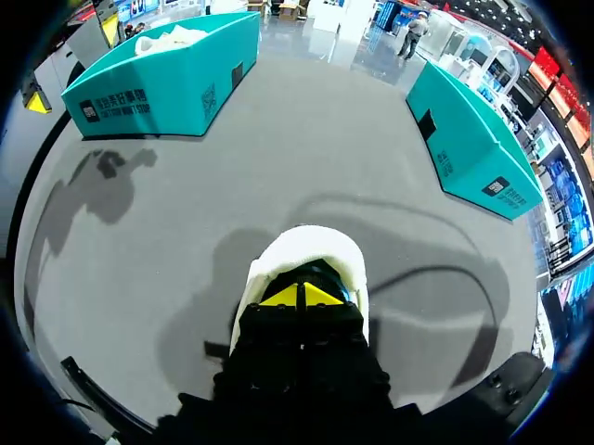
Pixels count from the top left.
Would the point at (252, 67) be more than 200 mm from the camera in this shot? yes
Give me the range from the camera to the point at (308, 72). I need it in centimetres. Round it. 37 cm
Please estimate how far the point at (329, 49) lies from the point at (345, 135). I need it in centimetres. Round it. 48 cm
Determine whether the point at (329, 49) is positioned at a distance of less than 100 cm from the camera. yes
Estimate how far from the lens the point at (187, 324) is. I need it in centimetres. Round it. 15 cm
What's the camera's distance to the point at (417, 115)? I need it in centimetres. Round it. 36 cm
